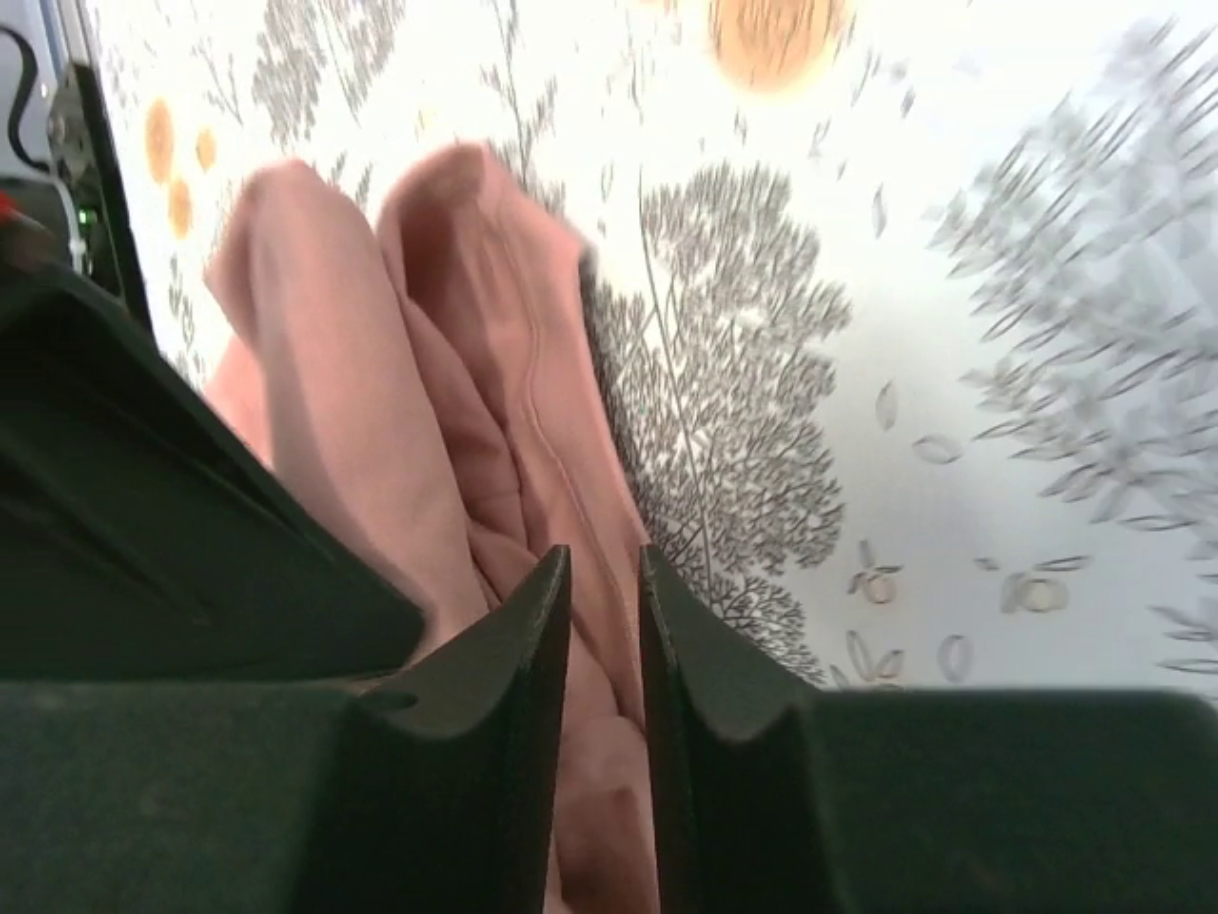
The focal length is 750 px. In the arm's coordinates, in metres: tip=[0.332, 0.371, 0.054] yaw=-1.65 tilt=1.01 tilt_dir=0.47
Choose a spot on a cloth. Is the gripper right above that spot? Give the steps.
Cloth: at (408, 379)
Where the gripper would land: (692, 541)
Offset right in the image: about -0.040 m
Offset up in the image: about 0.036 m
Image right, in the arm's axes = (cos(yaw), sin(yaw)) = (cos(-1.65), sin(-1.65)) = (-0.079, -0.997)
Image up, in the arm's axes = (-sin(yaw), cos(yaw)) = (0.997, -0.079)
Move = offset right * image right + offset up * image up = -0.040 * (-0.079, -0.997) + 0.036 * (0.997, -0.079) = (0.039, 0.037) m
New position = tip + move = (0.332, 0.371) + (0.039, 0.037) = (0.371, 0.408) m
Distance to move = sqrt(0.039^2 + 0.037^2) = 0.054 m
Lined up (within 0.02 m)? 0.054 >= 0.02, so no
